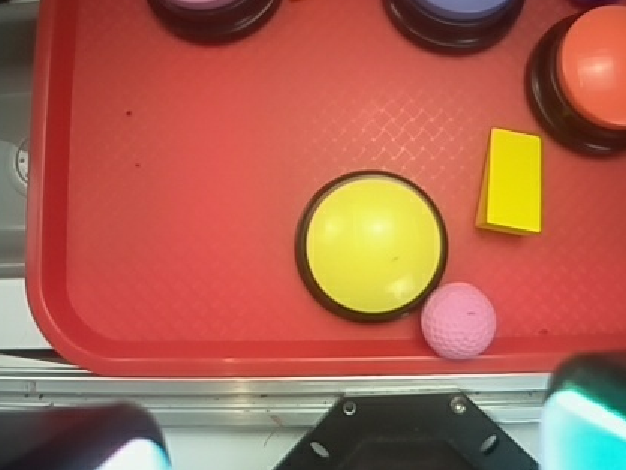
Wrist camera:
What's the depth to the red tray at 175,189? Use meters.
Approximately 0.289 m.
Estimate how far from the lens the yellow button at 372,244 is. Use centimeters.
Approximately 25.7 cm.
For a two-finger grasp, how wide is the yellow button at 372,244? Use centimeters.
Approximately 8.0 cm.
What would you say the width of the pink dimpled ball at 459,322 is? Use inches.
Approximately 1.6 in.
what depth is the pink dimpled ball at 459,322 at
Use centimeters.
Approximately 25.7 cm.
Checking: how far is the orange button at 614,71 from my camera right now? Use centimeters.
Approximately 25.9 cm.
